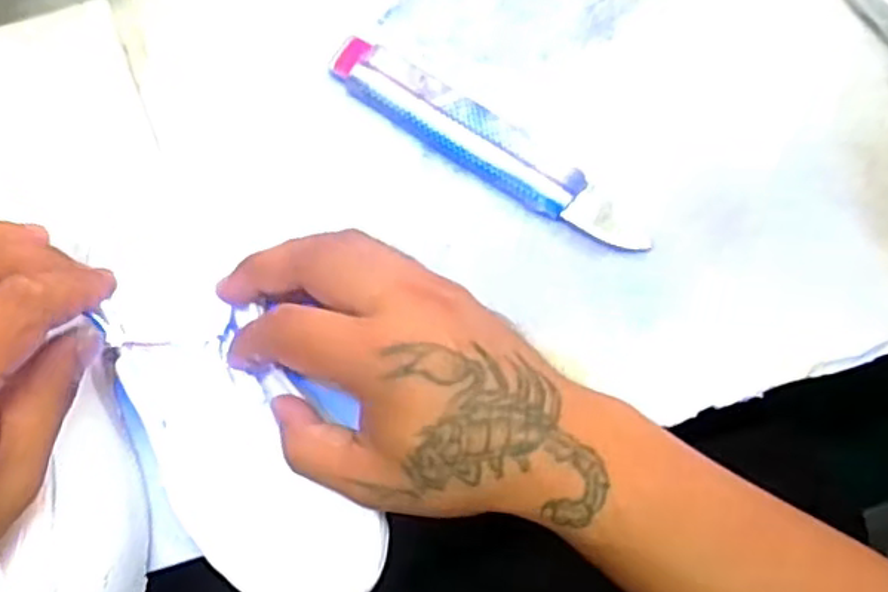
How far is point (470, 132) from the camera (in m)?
0.373
